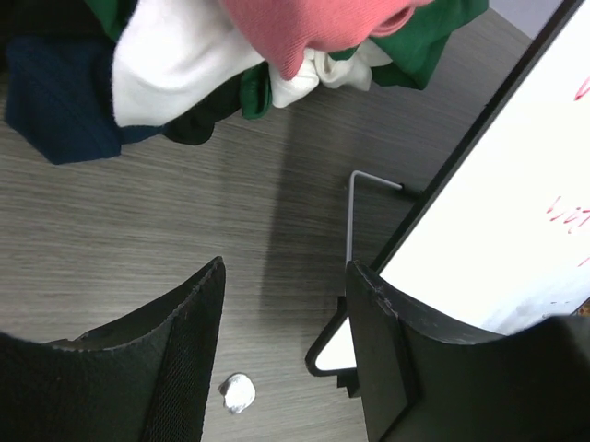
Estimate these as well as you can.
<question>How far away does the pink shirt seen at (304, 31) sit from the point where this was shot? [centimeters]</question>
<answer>It's about 10.3 cm away.</answer>
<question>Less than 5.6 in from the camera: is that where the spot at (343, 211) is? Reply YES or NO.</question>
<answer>NO</answer>
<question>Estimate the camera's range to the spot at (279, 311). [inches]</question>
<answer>Roughly 11.1 in from the viewpoint.</answer>
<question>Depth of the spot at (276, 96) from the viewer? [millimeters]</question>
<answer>That's 216 mm.</answer>
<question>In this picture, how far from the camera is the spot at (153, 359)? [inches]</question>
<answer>2.7 in, roughly.</answer>
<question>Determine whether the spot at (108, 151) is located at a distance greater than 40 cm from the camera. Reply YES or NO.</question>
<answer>NO</answer>
